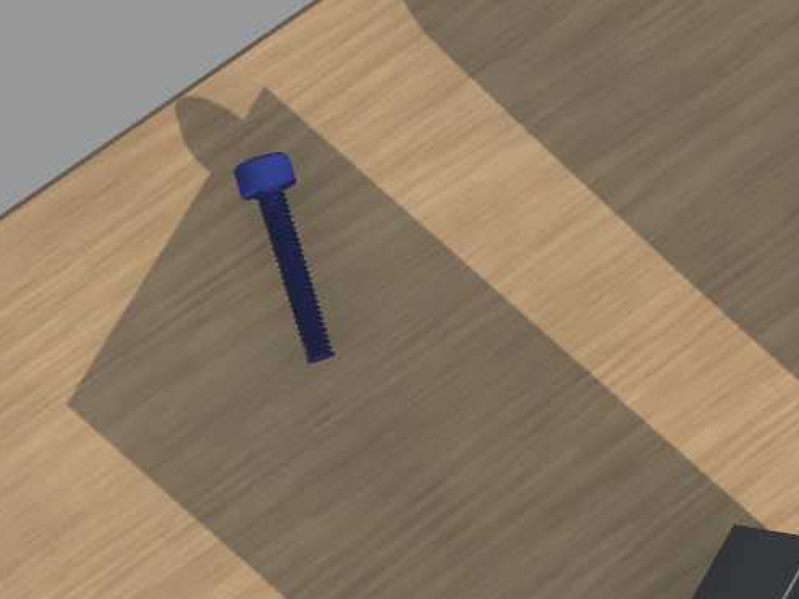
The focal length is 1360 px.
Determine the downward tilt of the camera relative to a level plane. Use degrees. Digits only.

83

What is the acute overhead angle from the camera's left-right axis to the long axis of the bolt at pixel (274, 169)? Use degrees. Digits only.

73

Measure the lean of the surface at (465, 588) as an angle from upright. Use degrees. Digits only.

90

